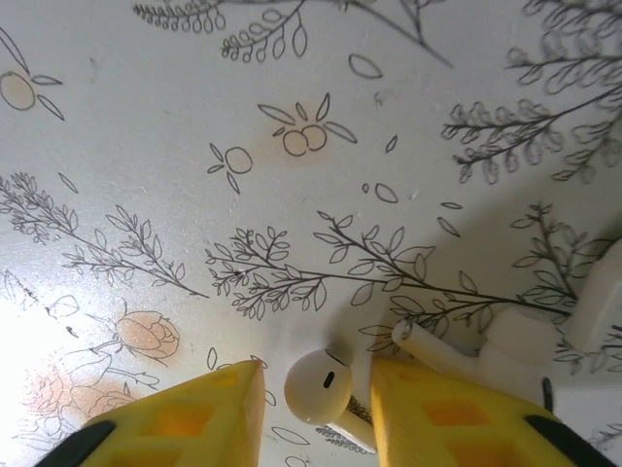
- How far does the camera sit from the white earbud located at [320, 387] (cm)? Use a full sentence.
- The range from the camera to the white earbud located at [320, 387] is 8.6 cm.
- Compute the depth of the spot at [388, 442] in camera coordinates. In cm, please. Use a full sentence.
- The image puts the spot at [388, 442] at a depth of 7.8 cm.
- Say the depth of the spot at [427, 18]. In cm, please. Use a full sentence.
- The spot at [427, 18] sits 6.2 cm from the camera.
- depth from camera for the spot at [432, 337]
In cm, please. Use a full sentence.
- Looking through the camera, the spot at [432, 337] is about 8.4 cm away.
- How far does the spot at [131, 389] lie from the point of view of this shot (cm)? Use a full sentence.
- Relative to the camera, the spot at [131, 389] sits at a depth of 11.3 cm.
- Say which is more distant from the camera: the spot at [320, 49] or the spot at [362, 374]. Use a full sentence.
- Of the spot at [320, 49] and the spot at [362, 374], the more remote from the camera is the spot at [362, 374].
